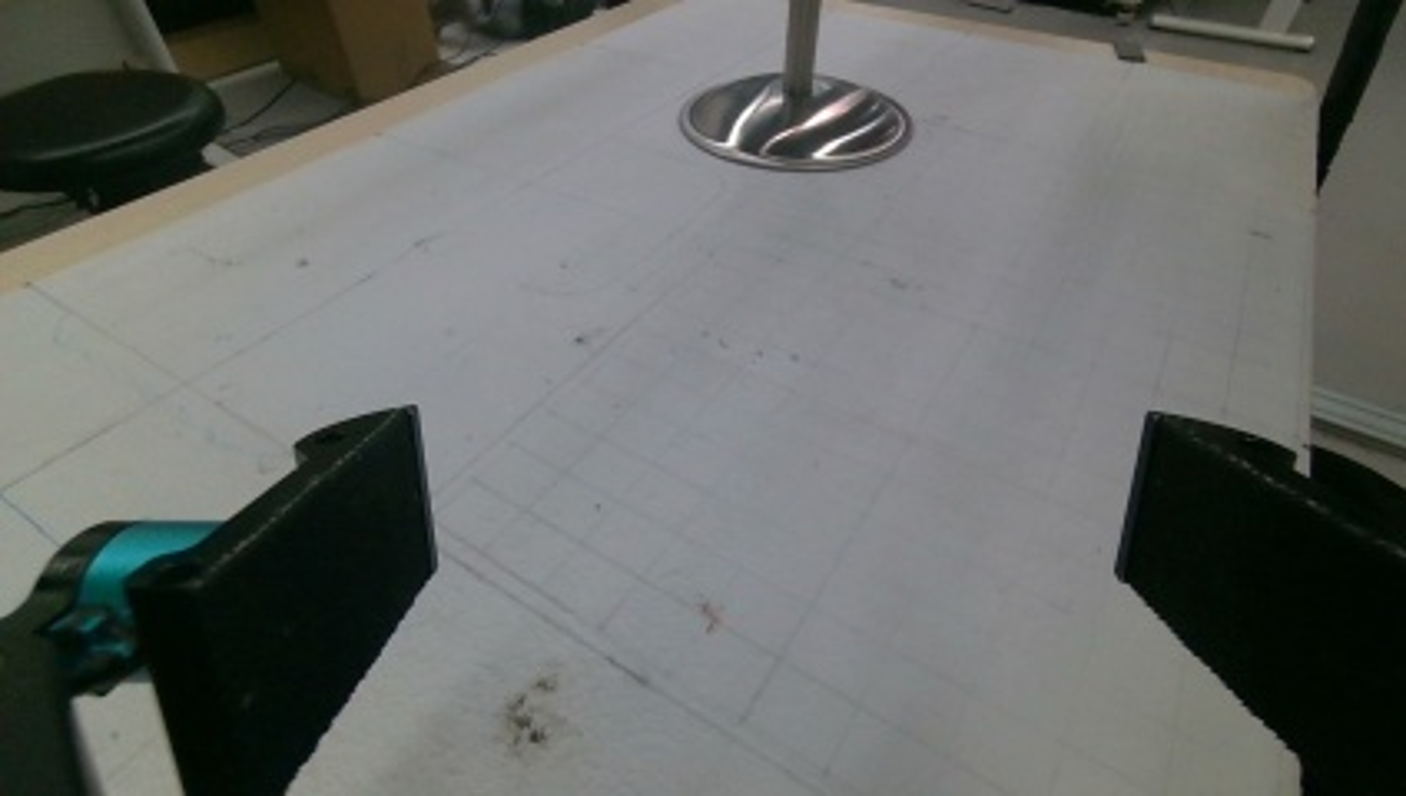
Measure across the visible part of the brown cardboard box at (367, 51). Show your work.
True size ~ 47.7 cm
Edges: (276, 51), (436, 51)
Size in the image = 436 - 276 = 160 px
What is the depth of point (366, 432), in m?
0.082
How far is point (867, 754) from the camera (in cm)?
18.1
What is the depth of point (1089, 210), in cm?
38.3
